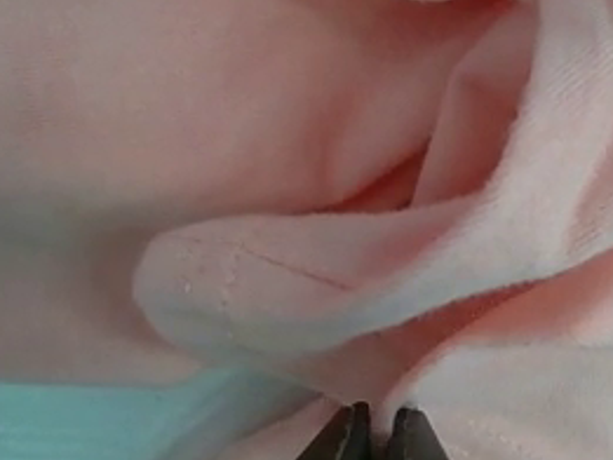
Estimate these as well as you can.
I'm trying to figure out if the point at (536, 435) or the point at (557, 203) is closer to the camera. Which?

Going with the point at (557, 203).

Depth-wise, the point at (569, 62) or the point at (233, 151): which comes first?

The point at (569, 62) is closer to the camera.

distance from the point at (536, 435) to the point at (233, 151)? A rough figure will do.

About 0.07 metres.

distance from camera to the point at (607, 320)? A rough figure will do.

Approximately 0.12 metres.

